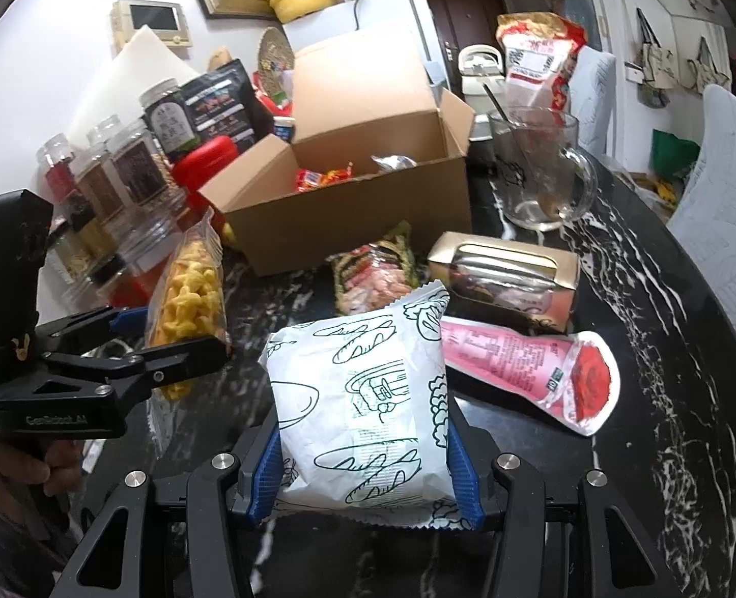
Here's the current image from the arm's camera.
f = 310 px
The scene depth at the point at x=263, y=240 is 299 mm.
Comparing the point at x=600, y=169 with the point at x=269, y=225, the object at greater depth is the point at x=600, y=169.
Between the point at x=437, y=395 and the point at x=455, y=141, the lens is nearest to the point at x=437, y=395.
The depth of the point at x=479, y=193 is 350 mm.
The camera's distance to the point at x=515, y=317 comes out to 190 mm.
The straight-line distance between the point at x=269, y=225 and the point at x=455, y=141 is 195 mm.
